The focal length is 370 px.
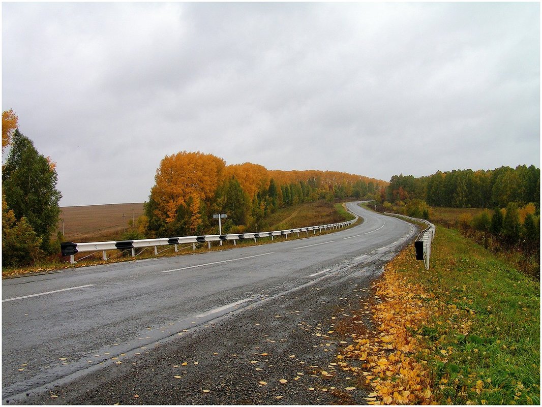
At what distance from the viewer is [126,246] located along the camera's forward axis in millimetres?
16328

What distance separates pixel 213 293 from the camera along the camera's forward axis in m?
7.88

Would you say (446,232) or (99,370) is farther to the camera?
(446,232)

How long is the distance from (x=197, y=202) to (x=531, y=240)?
43.9m

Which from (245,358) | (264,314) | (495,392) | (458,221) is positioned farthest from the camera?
(458,221)

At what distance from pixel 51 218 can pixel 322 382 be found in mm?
36143

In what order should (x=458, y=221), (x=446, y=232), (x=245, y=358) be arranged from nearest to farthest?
1. (x=245, y=358)
2. (x=446, y=232)
3. (x=458, y=221)

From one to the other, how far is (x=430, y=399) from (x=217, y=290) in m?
5.44

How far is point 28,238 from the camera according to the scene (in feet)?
68.2

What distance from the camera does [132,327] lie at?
541 centimetres

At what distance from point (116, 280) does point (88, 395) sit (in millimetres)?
6488

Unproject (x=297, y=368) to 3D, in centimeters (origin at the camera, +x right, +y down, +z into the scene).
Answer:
(30, 184, 410)

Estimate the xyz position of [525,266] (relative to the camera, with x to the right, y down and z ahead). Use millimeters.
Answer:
(14261, 3533, 20562)

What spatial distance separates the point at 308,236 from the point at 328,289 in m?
25.9

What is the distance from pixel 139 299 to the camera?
729cm

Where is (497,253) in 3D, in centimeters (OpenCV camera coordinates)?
(1584, 352, 2566)

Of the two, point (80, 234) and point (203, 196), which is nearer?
point (203, 196)

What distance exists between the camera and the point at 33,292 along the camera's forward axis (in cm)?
772

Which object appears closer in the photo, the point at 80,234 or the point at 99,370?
the point at 99,370

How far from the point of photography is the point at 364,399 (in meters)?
3.49

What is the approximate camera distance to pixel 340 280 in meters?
9.88

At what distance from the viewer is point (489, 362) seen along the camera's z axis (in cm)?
434

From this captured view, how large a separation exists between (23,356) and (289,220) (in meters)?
74.2
